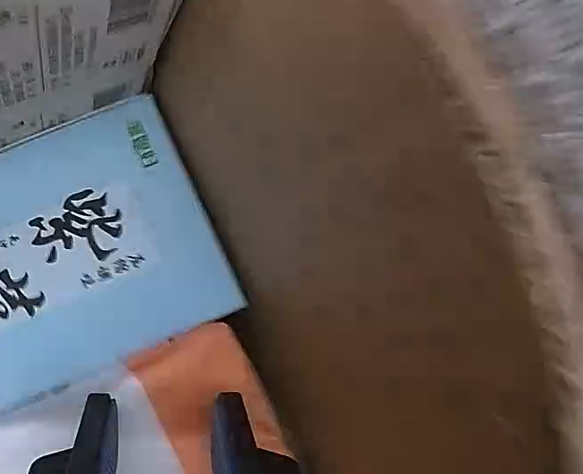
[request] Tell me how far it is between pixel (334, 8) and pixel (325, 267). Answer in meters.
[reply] 0.056 m.
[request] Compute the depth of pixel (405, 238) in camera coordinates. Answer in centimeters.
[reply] 9.9 cm.
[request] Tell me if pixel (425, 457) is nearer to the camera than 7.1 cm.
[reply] No.
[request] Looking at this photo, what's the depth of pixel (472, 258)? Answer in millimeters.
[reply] 87 mm.
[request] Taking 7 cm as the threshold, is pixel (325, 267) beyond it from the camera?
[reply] Yes.
